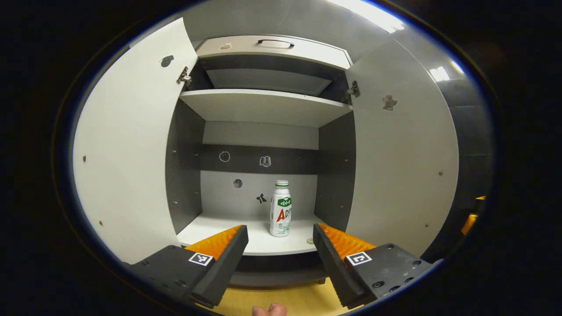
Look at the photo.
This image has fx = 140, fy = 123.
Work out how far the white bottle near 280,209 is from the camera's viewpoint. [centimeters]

About 39.2 cm

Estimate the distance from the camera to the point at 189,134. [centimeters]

About 39.9 cm

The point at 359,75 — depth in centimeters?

About 28.5 cm

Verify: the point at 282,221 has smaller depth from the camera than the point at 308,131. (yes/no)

Yes

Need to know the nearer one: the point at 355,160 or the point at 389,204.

The point at 389,204

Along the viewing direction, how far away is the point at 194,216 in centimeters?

About 43.5 cm

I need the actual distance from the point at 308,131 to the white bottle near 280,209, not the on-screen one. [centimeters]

About 40.7 cm

